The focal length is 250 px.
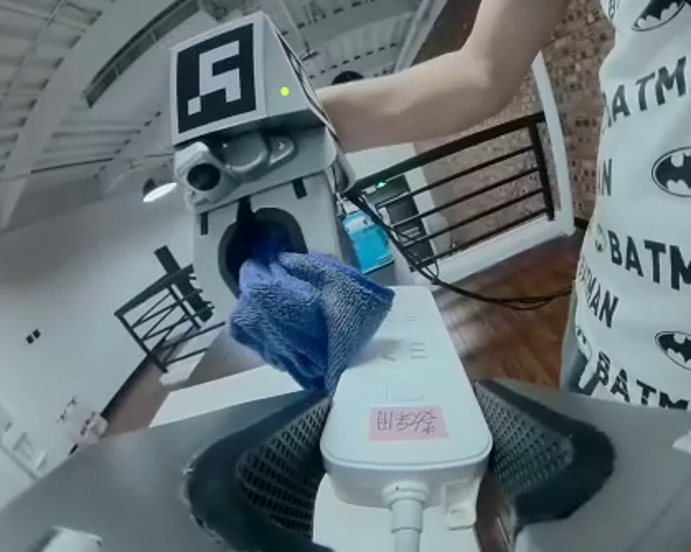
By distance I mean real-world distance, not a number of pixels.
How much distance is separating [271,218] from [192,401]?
2.425 feet

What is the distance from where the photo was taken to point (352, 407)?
8.8cm

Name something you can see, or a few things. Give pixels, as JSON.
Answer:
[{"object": "thin black cable", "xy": [469, 294]}]

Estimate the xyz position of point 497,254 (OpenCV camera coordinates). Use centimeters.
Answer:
(112.9, -14.6, 163.0)

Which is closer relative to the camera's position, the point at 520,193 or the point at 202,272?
the point at 202,272

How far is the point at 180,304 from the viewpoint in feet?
10.169

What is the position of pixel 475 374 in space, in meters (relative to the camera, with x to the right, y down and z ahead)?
(0.602, 0.490, 1.048)

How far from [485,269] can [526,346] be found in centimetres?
80.2

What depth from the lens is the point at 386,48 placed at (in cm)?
354.9

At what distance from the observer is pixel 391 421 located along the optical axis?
79mm

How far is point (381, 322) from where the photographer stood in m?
0.123

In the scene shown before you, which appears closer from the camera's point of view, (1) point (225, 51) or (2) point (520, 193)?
(1) point (225, 51)

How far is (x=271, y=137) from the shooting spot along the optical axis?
0.417 feet

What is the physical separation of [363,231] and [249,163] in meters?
0.637

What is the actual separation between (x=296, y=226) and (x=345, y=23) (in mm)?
3647

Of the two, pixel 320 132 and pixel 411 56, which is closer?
pixel 320 132

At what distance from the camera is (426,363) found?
10.3cm

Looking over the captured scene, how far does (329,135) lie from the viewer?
130 millimetres
